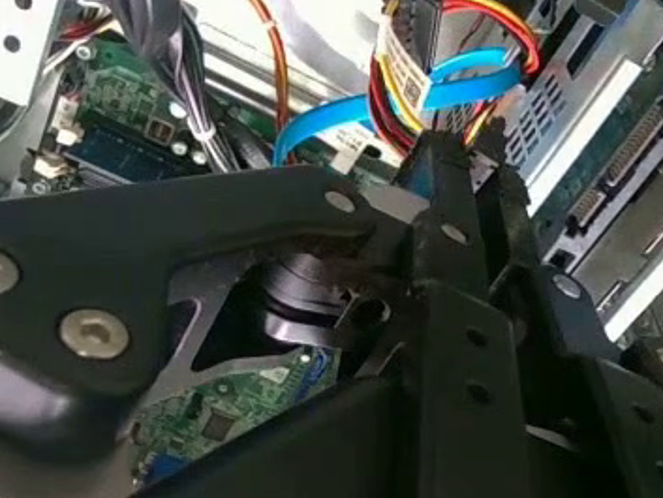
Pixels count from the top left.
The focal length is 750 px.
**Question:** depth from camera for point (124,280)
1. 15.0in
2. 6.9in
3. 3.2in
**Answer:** 3.

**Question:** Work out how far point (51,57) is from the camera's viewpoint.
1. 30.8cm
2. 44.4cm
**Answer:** 1.

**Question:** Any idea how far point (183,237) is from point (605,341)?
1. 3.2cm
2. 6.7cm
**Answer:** 2.

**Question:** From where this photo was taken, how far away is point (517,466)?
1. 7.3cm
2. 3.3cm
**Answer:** 1.

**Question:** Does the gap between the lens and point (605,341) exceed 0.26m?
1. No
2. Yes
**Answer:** 1.

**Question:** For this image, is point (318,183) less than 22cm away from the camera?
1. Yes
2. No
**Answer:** 1.

